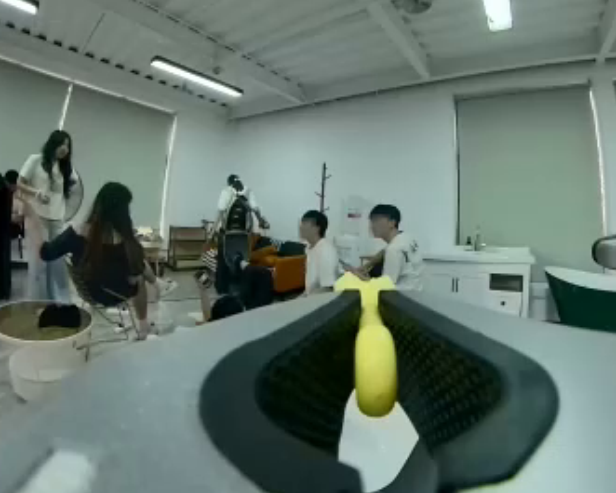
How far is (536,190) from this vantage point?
2.321 m

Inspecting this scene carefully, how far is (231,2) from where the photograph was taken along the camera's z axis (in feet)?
6.143

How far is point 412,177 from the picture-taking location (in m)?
3.082

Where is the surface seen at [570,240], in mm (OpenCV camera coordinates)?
(2625, 142, 2186)

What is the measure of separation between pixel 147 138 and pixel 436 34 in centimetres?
456.8

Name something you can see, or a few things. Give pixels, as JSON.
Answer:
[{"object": "brush", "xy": [374, 350]}]

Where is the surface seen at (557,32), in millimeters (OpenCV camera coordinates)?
(2350, -1879, 1459)

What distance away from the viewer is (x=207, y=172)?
507.9 centimetres

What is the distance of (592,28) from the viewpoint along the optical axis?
1.224 m

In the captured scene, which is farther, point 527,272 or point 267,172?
point 267,172

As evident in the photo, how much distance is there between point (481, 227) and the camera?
2.752 metres

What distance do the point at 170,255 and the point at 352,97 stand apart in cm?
387.6

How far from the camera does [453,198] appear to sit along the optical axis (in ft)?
9.265

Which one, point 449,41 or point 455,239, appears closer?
point 449,41

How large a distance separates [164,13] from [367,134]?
2.742 meters

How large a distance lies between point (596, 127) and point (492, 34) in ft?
4.997

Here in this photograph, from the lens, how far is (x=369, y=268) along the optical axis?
88.93 inches

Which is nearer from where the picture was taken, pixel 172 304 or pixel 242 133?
pixel 172 304
